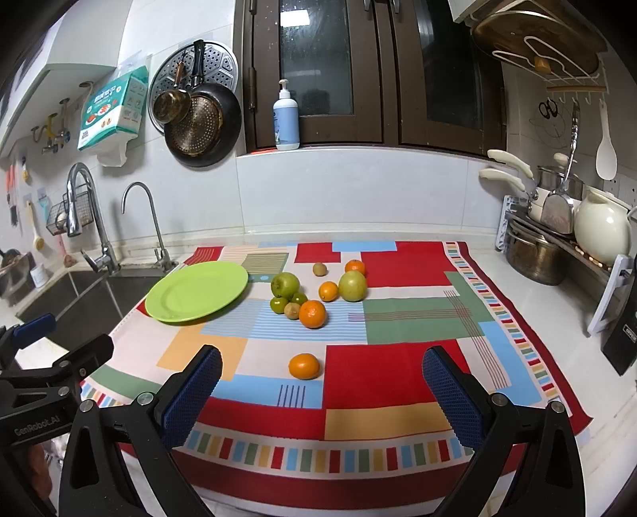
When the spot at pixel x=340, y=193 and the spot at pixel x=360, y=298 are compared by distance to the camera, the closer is the spot at pixel x=360, y=298.
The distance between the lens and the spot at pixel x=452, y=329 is 0.333 metres.
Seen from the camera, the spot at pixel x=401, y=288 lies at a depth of 0.444 metres.
